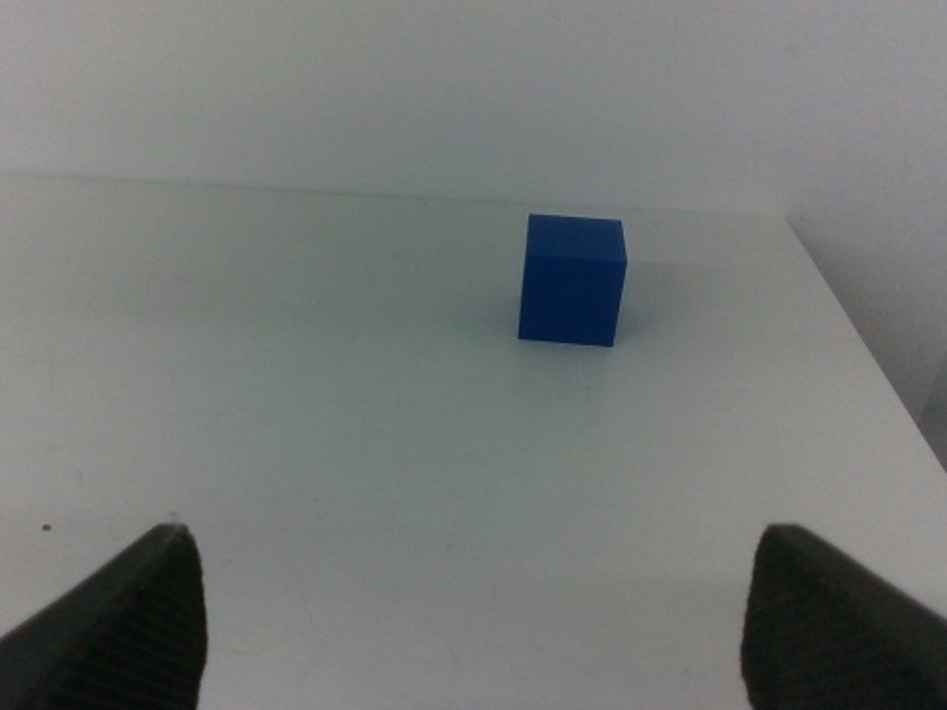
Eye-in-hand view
- Along the tool's pointing axis, how far past the tip is the blue cube (inches)? Round it.
- 13 inches
- So is the blue cube left of the fingers, or right of them?
- Right
